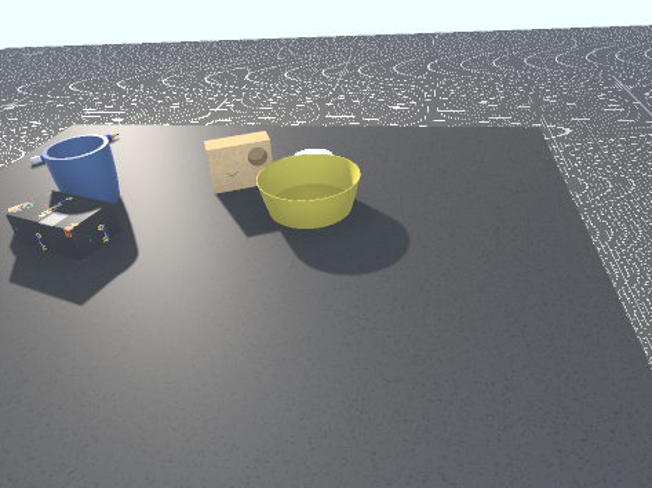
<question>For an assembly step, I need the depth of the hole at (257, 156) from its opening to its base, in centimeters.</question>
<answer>2</answer>
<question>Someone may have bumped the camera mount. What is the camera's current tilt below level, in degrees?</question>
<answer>34</answer>
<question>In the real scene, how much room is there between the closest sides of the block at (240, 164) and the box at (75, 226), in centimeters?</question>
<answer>13</answer>
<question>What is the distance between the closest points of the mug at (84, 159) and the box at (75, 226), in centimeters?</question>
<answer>1</answer>
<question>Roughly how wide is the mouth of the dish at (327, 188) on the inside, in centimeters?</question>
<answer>12</answer>
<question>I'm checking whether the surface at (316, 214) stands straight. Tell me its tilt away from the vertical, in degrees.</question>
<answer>14</answer>
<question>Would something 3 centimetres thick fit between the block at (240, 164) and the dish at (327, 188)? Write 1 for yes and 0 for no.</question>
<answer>0</answer>
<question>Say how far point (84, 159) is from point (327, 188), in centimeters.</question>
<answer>29</answer>
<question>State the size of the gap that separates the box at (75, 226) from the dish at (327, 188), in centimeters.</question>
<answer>16</answer>
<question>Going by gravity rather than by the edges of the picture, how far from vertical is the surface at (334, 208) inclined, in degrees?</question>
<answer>14</answer>
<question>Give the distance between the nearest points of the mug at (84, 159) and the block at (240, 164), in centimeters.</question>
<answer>12</answer>
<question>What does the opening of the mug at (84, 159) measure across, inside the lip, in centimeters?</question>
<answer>7</answer>
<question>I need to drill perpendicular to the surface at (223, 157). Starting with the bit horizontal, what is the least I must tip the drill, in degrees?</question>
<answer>0</answer>
